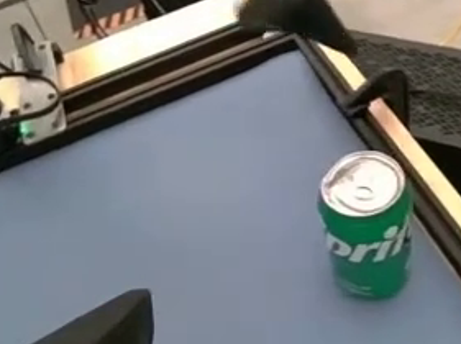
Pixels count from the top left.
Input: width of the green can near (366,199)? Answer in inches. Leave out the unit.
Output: 2.3
